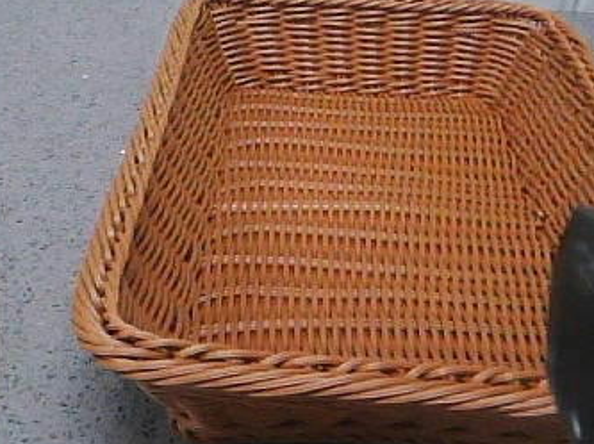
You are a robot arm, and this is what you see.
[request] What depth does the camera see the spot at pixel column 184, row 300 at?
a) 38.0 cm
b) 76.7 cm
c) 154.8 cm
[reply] a
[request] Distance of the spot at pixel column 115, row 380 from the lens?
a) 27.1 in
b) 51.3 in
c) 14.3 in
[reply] c
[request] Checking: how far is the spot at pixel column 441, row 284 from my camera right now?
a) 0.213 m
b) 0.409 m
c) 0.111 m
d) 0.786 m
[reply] b
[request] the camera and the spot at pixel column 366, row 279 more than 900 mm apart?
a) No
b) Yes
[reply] a
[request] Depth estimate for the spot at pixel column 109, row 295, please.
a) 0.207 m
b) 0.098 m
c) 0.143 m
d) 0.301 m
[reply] d
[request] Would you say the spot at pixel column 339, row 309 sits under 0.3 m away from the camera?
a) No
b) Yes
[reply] a
